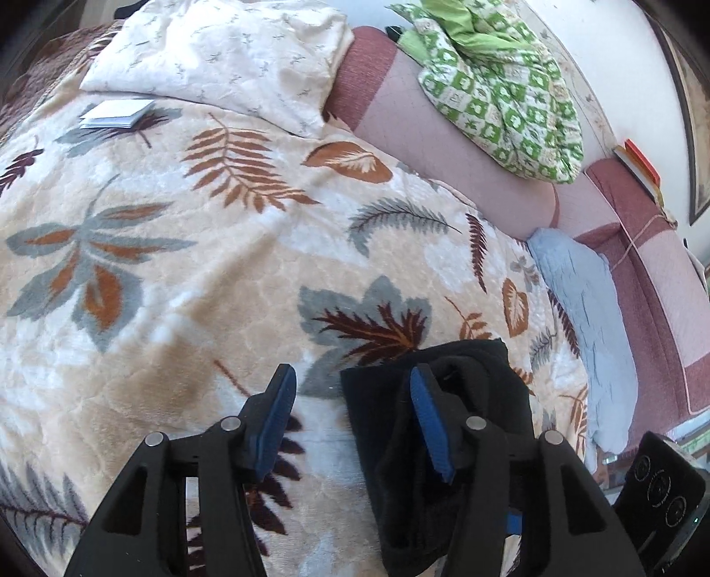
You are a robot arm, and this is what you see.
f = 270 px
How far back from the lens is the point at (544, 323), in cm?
47.6 centimetres
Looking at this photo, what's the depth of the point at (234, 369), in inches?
6.3 inches
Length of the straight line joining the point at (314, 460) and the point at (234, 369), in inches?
3.1 inches
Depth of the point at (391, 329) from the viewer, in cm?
25.7 centimetres
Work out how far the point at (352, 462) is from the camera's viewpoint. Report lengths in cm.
16.8 centimetres
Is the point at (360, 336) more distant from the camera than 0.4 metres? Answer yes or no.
no
